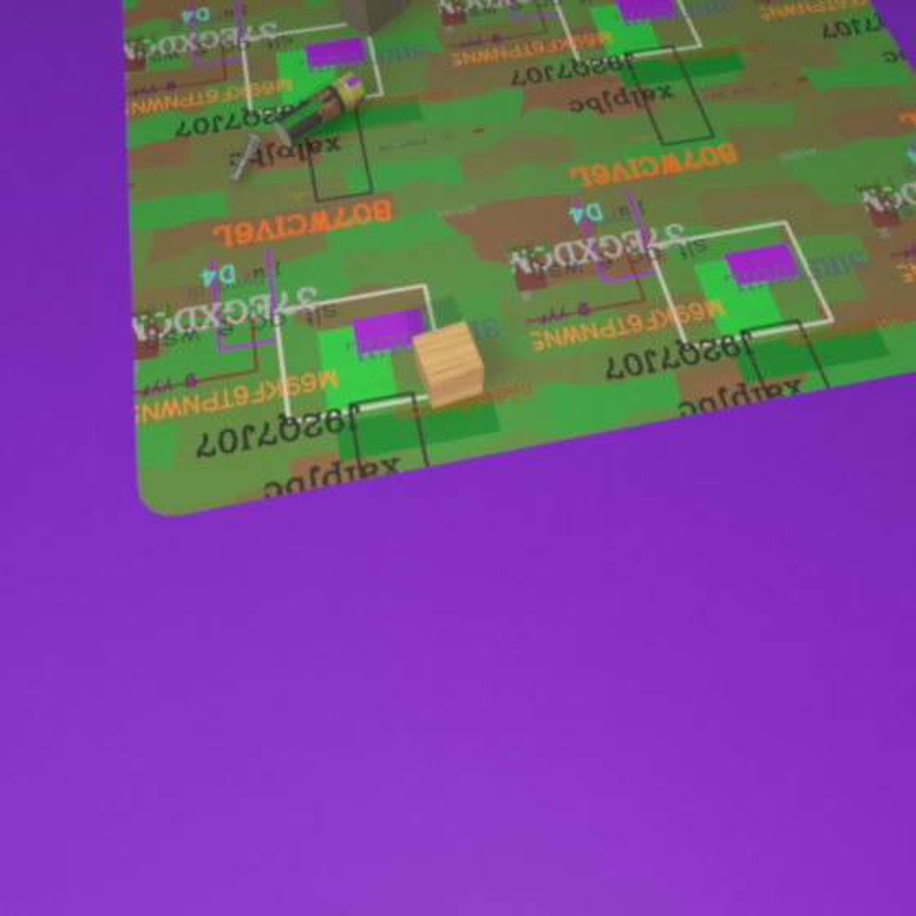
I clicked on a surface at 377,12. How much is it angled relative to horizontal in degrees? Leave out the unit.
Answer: 90
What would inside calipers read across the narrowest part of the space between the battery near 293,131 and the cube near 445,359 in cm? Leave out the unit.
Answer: 13.9
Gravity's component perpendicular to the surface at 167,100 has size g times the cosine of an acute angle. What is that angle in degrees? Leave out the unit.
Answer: 0
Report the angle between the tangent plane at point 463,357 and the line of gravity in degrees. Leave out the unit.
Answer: 90
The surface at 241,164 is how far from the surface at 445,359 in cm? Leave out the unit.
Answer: 16.0
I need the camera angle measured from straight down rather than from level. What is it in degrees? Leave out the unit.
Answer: 19
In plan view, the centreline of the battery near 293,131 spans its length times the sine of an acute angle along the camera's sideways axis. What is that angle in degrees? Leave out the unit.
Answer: 46
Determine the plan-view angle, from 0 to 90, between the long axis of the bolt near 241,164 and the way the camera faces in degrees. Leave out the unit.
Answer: 18
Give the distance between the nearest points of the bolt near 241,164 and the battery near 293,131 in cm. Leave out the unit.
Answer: 0.9
